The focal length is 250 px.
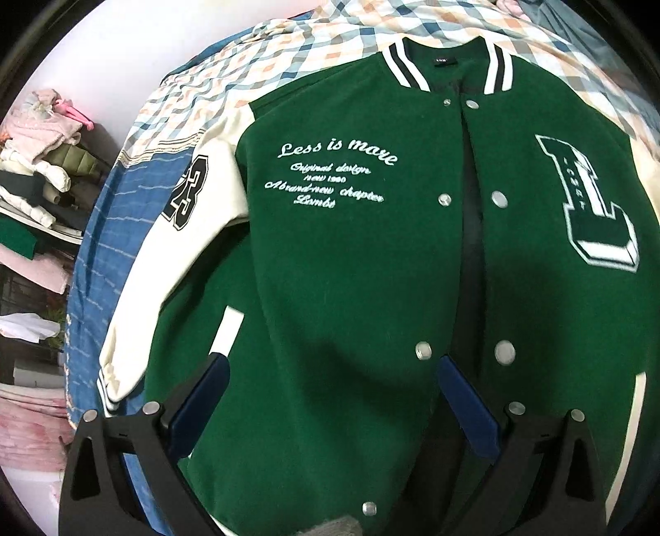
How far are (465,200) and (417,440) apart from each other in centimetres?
17.2

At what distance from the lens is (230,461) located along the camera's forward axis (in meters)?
0.16

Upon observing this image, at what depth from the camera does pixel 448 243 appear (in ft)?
0.53

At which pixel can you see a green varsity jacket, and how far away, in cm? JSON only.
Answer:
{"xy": [351, 256], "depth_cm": 18.1}

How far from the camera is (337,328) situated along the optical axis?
16.9cm

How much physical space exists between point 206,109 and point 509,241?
540mm

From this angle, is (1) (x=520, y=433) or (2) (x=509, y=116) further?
(2) (x=509, y=116)

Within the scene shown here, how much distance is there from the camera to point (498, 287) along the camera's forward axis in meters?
0.14

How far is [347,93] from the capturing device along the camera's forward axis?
0.23 metres

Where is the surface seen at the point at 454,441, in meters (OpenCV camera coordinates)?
(0.078, 0.103, 0.125)

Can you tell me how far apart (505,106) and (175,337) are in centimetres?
40.5

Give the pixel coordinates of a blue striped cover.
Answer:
[103,230]

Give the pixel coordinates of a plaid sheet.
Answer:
(288,54)

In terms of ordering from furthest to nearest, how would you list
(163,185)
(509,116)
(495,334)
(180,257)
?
(163,185)
(180,257)
(509,116)
(495,334)

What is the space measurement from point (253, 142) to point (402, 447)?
32.1cm

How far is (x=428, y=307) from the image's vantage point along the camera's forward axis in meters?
0.15

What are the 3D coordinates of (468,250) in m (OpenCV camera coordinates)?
(0.095, -0.022, 0.159)

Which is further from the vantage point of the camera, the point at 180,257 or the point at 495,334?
the point at 180,257

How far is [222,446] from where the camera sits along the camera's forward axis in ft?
0.55

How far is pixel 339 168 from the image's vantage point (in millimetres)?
206
